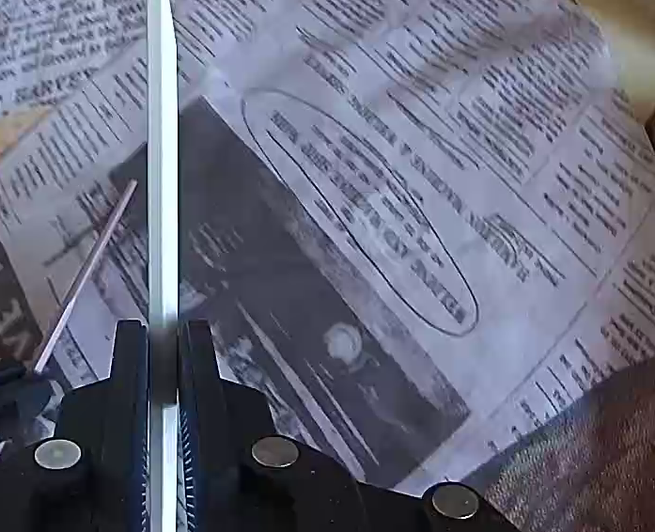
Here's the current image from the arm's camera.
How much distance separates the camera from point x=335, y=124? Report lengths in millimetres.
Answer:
232 millimetres.
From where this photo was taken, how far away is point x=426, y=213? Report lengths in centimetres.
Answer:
22 centimetres.
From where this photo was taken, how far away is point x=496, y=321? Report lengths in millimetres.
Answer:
203 millimetres.
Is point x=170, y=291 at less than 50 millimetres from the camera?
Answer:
Nope.
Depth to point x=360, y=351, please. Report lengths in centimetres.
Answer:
20 centimetres.
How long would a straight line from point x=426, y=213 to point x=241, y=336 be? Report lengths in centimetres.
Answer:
8 centimetres.
